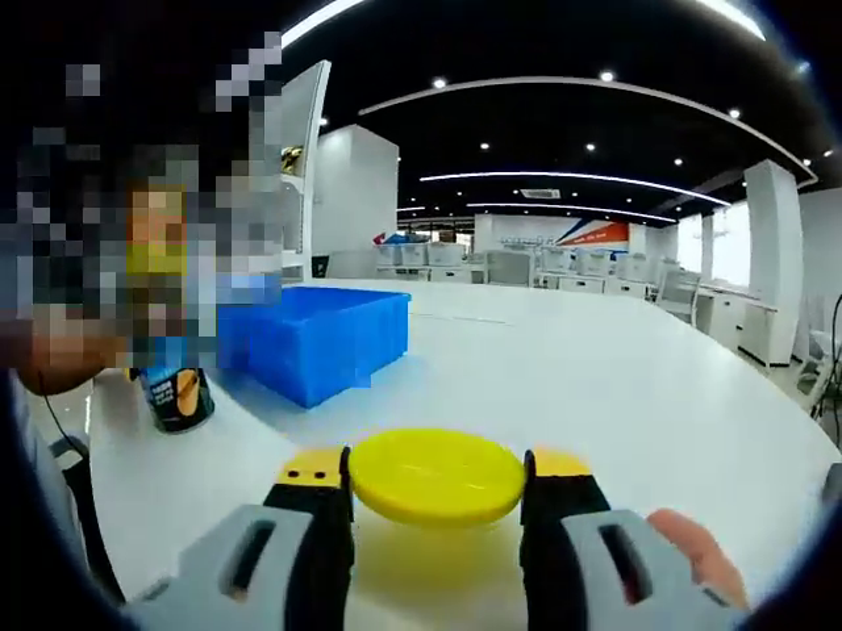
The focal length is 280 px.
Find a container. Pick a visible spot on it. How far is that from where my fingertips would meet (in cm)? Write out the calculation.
Where the fingertips would meet: at (458, 430), depth ≈ 12.8 cm
Container: at (445, 255), depth ≈ 265.6 cm
Ahead = object depth − fingertip depth = 265.6 − 12.8 = 252.8 cm
Right of the fingertips ≈ 8.8 cm
Down from the fingertips ≈ -65.3 cm
Straight-line distance = √(ahead² + right² + down²) = √(252.8² + 8.8² + (-65.3)²) = 261.2 cm
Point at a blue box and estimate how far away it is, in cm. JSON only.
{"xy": [317, 345], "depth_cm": 19.9}
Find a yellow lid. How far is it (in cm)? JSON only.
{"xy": [416, 476], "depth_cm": 8.3}
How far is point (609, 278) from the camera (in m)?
1.99
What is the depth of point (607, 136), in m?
2.70
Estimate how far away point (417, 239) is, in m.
2.85
